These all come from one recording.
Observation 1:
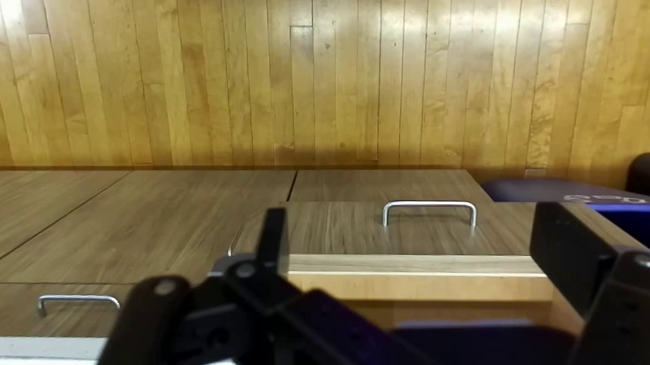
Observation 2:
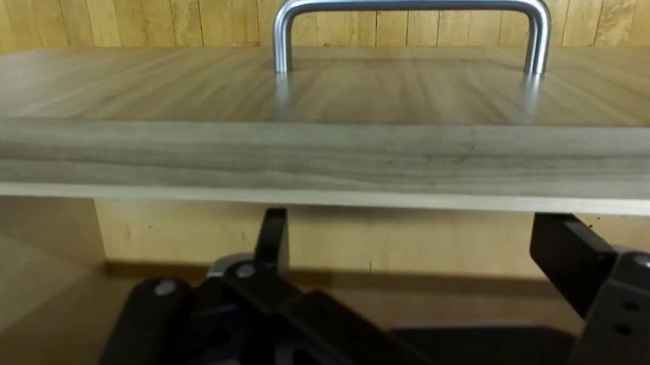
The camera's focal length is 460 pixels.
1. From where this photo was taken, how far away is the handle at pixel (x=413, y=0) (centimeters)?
The camera is 17.1 centimetres from the handle at pixel (x=413, y=0).
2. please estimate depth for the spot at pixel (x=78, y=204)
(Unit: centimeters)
I'd say 25.1 centimetres.
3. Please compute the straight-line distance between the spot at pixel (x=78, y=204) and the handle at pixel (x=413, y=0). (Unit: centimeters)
Around 20.4 centimetres, point to point.
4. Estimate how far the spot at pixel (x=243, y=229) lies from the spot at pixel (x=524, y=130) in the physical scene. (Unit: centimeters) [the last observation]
Somewhere around 18.2 centimetres.
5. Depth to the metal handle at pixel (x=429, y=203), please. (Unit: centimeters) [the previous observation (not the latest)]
It's roughly 57.0 centimetres from the lens.
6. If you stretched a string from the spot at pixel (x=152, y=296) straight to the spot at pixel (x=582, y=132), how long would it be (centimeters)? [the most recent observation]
About 11.1 centimetres, straight-line.
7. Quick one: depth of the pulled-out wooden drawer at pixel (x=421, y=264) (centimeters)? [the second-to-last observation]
Depth: 46.5 centimetres.
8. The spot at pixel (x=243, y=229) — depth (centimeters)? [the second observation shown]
That's 26.3 centimetres.
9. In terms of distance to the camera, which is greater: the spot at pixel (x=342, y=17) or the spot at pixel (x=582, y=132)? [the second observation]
The spot at pixel (x=342, y=17) is the farther one.
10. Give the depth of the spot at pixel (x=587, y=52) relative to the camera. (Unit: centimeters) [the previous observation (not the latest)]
Around 116.0 centimetres.
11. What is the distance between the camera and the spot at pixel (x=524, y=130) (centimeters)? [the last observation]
11.5 centimetres or so.
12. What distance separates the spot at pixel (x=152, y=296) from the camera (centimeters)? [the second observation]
Depth: 10.4 centimetres.
